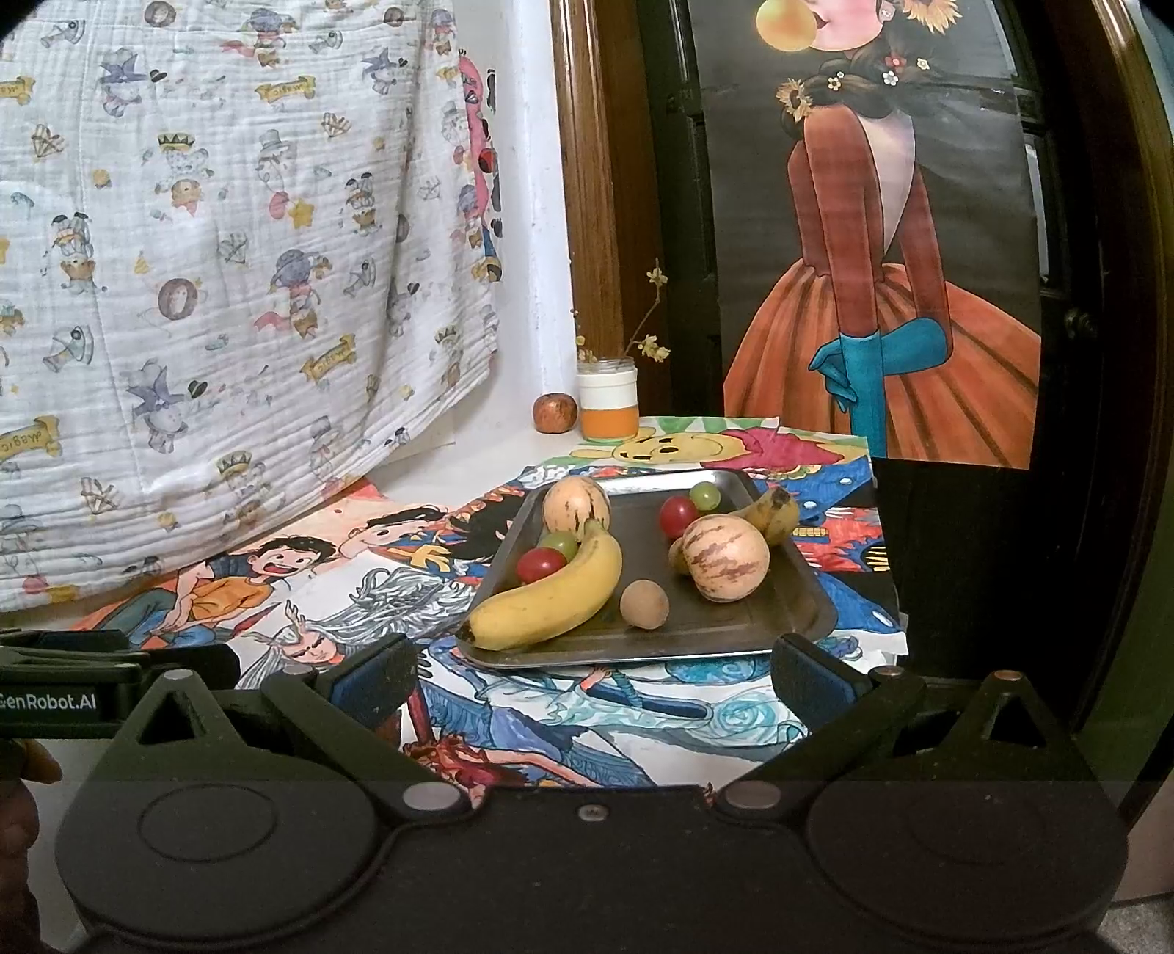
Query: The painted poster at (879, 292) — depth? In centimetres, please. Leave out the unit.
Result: 78.7
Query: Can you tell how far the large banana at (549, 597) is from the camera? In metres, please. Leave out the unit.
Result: 0.287
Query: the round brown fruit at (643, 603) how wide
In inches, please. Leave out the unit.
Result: 1.1
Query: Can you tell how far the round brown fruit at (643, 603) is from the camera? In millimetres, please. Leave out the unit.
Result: 295
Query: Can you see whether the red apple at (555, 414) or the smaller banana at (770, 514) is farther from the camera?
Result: red apple
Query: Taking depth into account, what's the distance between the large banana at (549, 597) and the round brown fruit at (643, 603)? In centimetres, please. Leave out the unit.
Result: 5.1
